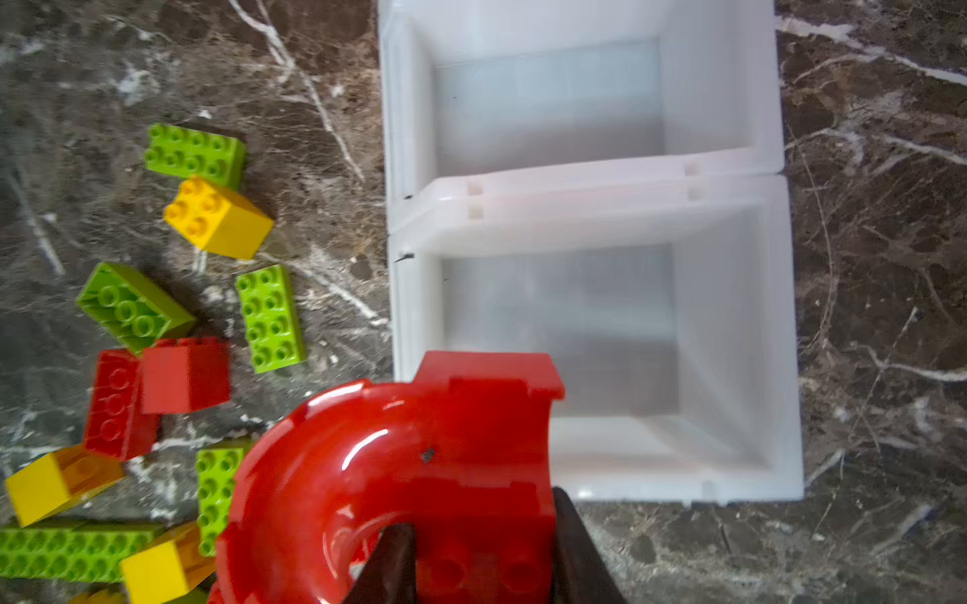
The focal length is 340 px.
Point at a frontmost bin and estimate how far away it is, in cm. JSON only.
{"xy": [785, 366], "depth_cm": 13.6}
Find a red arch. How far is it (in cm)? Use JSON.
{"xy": [366, 459], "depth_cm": 7.7}
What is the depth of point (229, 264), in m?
0.239
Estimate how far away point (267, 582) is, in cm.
8.1
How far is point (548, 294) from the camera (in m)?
0.213
